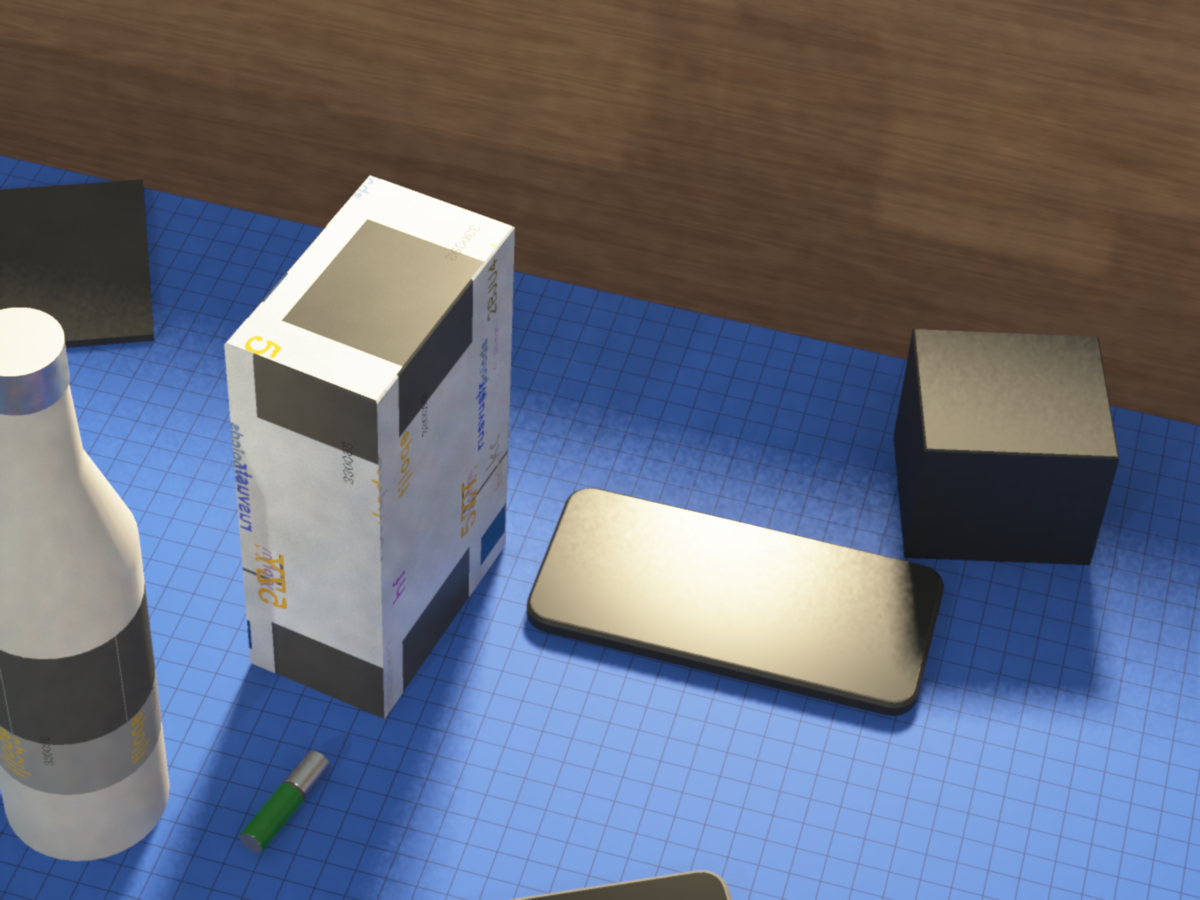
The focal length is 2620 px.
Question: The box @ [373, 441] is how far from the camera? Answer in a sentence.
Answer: The distance between the lens and the box @ [373, 441] is 34.9 inches.

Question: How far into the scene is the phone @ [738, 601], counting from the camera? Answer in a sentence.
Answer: Along the camera's viewing axis, the phone @ [738, 601] is 40.7 inches out.

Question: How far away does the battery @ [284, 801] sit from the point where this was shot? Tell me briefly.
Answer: The scene depth at the battery @ [284, 801] is 37.6 inches.

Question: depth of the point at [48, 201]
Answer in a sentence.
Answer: The point at [48, 201] has a depth from the camera of 46.6 inches.

